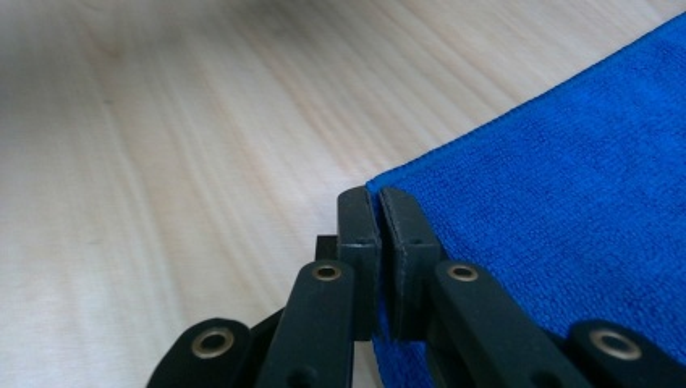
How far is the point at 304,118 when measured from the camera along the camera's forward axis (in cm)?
14.1

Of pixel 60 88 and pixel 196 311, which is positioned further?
pixel 60 88

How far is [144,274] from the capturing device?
0.114 m

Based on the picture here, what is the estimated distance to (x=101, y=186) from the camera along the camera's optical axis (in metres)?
0.130

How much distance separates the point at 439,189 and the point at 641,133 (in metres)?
0.090

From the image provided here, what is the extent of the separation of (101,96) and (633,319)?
0.201 metres

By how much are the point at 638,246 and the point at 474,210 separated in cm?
4.2

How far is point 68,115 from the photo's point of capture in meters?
0.147

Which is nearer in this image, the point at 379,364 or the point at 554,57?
the point at 379,364

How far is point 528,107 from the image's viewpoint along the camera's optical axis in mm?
139

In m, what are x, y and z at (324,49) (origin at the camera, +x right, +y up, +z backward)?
(-0.008, 0.066, -0.159)

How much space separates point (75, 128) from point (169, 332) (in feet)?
0.320

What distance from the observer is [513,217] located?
0.098 m

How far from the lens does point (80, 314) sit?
108 mm

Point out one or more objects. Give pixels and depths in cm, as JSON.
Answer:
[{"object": "bright blue terry cloth", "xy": [567, 201], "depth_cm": 9.9}, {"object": "pale wood-grain table", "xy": [162, 146], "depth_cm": 13.7}]

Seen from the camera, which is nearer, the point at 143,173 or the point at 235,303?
the point at 235,303

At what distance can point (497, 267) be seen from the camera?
0.092 m

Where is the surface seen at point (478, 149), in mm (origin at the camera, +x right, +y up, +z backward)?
(45, 15, -116)
